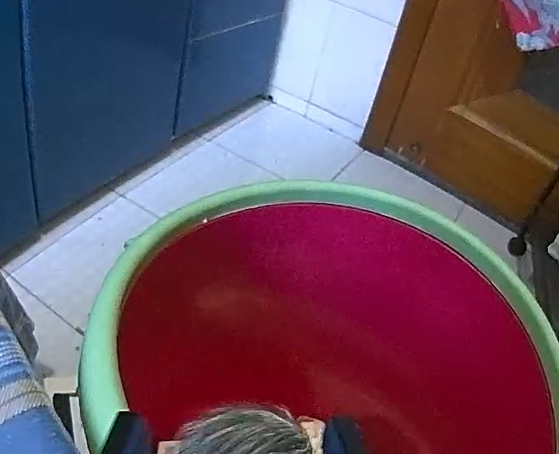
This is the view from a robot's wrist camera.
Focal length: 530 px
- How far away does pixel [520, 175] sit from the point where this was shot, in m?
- 1.178m
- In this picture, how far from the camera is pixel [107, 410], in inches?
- 6.2in
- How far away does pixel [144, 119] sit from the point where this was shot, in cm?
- 101.8cm
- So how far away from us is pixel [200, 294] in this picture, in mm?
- 292mm
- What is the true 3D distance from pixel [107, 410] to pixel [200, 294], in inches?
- 5.4in
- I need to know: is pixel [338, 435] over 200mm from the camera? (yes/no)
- no
